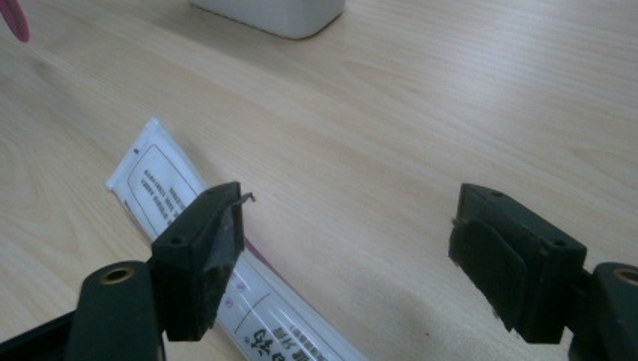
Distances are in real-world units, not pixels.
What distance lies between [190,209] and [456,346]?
0.382 feet

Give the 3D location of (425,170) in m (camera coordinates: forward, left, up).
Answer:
(0.178, -0.058, 0.005)

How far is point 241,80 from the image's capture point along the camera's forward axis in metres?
0.231

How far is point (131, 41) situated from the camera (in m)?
0.270

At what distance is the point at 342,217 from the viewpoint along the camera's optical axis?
166 mm

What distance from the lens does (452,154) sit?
18.3 cm

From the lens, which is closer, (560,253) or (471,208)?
(560,253)

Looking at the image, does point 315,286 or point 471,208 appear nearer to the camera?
point 471,208

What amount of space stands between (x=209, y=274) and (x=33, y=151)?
21.1cm

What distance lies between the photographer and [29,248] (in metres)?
0.168

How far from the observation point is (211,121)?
8.29 inches

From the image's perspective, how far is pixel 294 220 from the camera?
167 millimetres

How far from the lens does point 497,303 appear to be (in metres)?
0.078

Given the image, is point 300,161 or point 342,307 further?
point 300,161

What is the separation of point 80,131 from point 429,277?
0.230 m

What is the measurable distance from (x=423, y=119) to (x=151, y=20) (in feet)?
0.826

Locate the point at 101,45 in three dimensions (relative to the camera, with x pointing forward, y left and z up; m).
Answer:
(0.270, 0.180, 0.112)
